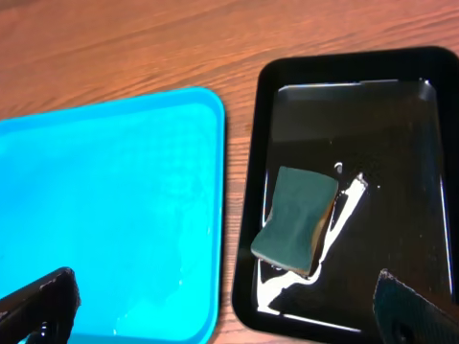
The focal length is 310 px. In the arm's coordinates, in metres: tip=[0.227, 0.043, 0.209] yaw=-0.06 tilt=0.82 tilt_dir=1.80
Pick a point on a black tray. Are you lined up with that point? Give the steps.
Black tray: pixel (438, 114)
Spot straight below the gripper: (291, 285)
Gap right in the picture ≈ 0.153 m
Gap up in the picture ≈ 0.158 m
Picture right, in the arm's axes = (cos(yaw), sin(yaw)) = (cos(-0.06), sin(-0.06)) = (0.998, -0.060)
Picture up, in the arm's axes = (-sin(yaw), cos(yaw)) = (0.060, 0.998)
Move = gap right × picture right + gap up × picture up = 0.153 × (0.998, -0.060) + 0.158 × (0.060, 0.998) = (0.162, 0.149) m
Target = tip + move = (0.227, 0.043) + (0.162, 0.149) = (0.389, 0.192) m
Length of the move = √(0.162² + 0.149²) = 0.220 m
Lined up (within 0.02 m)? 0.220 ≥ 0.02, so no
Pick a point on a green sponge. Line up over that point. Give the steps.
Green sponge: pixel (296, 216)
Spot straight below the gripper: (291, 285)
Gap right in the picture ≈ 0.010 m
Gap up in the picture ≈ 0.059 m
Picture right, in the arm's axes = (cos(yaw), sin(yaw)) = (cos(-0.06), sin(-0.06)) = (0.998, -0.060)
Picture up, in the arm's axes = (-sin(yaw), cos(yaw)) = (0.060, 0.998)
Move = gap right × picture right + gap up × picture up = 0.010 × (0.998, -0.060) + 0.059 × (0.060, 0.998) = (0.014, 0.058) m
Target = tip + move = (0.227, 0.043) + (0.014, 0.058) = (0.241, 0.101) m
Length of the move = √(0.014² + 0.058²) = 0.060 m
Lined up before the move (within 0.02 m)? 0.060 ≥ 0.02, so no
